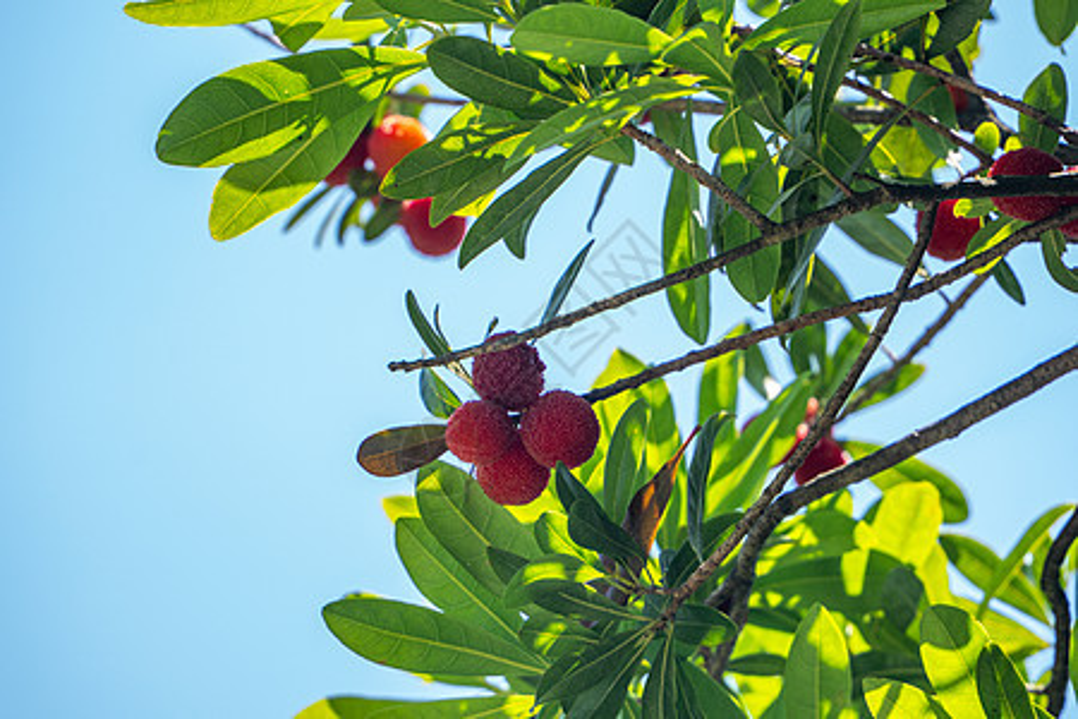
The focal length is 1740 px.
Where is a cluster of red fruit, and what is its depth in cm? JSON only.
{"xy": [518, 425], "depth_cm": 57.3}
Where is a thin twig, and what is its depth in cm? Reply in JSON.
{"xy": [700, 176], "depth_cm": 54.1}
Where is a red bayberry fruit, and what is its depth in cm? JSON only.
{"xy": [559, 430], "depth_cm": 55.0}
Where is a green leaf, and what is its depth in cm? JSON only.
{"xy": [281, 106], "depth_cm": 58.7}
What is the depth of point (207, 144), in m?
0.57
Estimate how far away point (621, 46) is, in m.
0.49
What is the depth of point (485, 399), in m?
0.57
